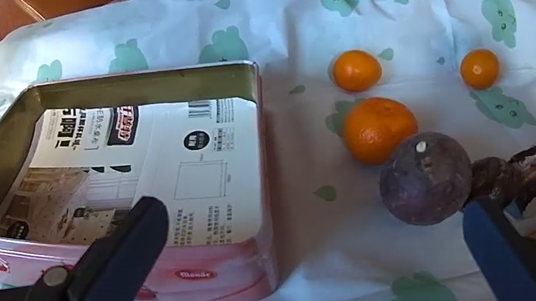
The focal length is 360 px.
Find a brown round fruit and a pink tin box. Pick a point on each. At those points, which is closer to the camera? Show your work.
Brown round fruit: pixel (426, 179), depth ≈ 16.1 cm
Pink tin box: pixel (203, 264), depth ≈ 12.5 cm
Comparison: 12.5 < 16.1
Answer: pink tin box
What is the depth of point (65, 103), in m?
0.24
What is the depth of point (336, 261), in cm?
16.3
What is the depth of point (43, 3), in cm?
86.0
